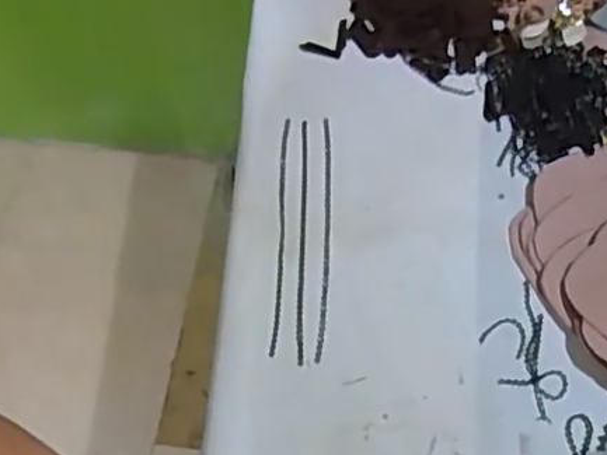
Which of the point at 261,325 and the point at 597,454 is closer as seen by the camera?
the point at 597,454

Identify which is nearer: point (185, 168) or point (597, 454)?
point (597, 454)

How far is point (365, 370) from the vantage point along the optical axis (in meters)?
0.65

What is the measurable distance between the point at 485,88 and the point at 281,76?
199mm

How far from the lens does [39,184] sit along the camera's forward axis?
5.774ft

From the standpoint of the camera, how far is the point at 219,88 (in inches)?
66.80

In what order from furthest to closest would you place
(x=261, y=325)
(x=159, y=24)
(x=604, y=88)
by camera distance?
(x=159, y=24)
(x=604, y=88)
(x=261, y=325)

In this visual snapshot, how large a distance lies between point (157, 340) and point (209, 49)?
1.945 feet

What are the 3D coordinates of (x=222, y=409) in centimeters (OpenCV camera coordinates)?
(-6.5, 14.9, 63.8)

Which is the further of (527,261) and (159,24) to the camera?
(159,24)

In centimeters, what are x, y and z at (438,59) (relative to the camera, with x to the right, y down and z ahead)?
(13.2, -16.1, 78.3)

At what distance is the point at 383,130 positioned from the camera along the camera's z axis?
763 mm

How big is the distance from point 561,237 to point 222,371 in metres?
0.31

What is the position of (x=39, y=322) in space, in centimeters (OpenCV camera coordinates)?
(-55.2, 20.5, 169.9)

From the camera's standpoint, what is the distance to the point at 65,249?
173.2cm

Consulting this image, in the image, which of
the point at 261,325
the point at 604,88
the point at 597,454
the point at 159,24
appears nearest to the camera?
the point at 597,454

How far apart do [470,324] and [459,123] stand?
205mm

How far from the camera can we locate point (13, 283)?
1.73 metres

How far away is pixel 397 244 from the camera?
0.70 meters

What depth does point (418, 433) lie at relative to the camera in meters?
0.62

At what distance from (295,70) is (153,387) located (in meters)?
0.97

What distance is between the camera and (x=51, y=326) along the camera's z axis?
5.542ft

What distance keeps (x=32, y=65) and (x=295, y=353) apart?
1.21 metres
